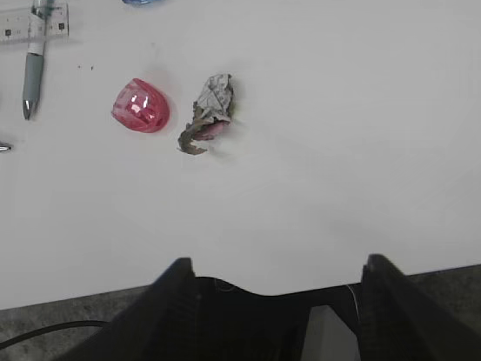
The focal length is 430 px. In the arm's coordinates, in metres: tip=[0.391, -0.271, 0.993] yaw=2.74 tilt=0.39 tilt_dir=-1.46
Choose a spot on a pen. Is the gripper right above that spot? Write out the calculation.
Pen: at (36, 60)
Spot straight below the gripper: (325, 188)
Offset right in the image ≈ -0.242 m
Offset up in the image ≈ 0.105 m
Image right, in the arm's axes = (cos(yaw), sin(yaw)) = (cos(2.74), sin(2.74)) = (-0.920, 0.391)
Image up, in the arm's axes = (-sin(yaw), cos(yaw)) = (-0.391, -0.920)
Move = offset right · image right + offset up · image up = -0.242 · (-0.920, 0.391) + 0.105 · (-0.391, -0.920) = (0.182, -0.191) m
New position = tip + move = (0.391, -0.271) + (0.182, -0.191) = (0.573, -0.462) m
Distance to move = √(0.182² + (-0.191)²) = 0.264 m
Lined up (within 0.02 m)? 0.264 ≥ 0.02, so no
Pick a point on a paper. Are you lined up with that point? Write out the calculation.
Paper: at (211, 108)
Spot straight below the gripper: (325, 188)
Offset right in the image ≈ -0.088 m
Offset up in the image ≈ 0.062 m
Image right, in the arm's axes = (cos(yaw), sin(yaw)) = (cos(2.74), sin(2.74)) = (-0.920, 0.391)
Image up, in the arm's axes = (-sin(yaw), cos(yaw)) = (-0.391, -0.920)
Move = offset right · image right + offset up · image up = -0.088 · (-0.920, 0.391) + 0.062 · (-0.391, -0.920) = (0.057, -0.091) m
New position = tip + move = (0.391, -0.271) + (0.057, -0.091) = (0.448, -0.362) m
Distance to move = √(0.057² + (-0.091)²) = 0.107 m
Lined up (within 0.02 m)? 0.107 ≥ 0.02, so no
